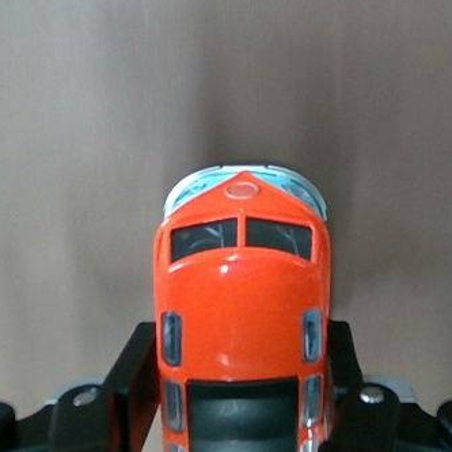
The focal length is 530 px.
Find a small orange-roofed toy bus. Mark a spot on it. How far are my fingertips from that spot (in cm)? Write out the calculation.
Where the fingertips would meet: at (241, 348), depth ≈ 16.4 cm
Small orange-roofed toy bus: at (240, 238), depth ≈ 12.7 cm
Forward = object depth - fingertip depth = 12.7 - 16.4 = -3.7 cm
Right of the fingertips ≈ 0.2 cm
Down from the fingertips ≈ -4.1 cm
Straight-line distance = √(forward² + right² + down²) = √((-3.7)² + 0.2² + (-4.1)²) = 5.5 cm
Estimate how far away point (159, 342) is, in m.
0.13
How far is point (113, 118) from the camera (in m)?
0.16
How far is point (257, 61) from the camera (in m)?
0.16
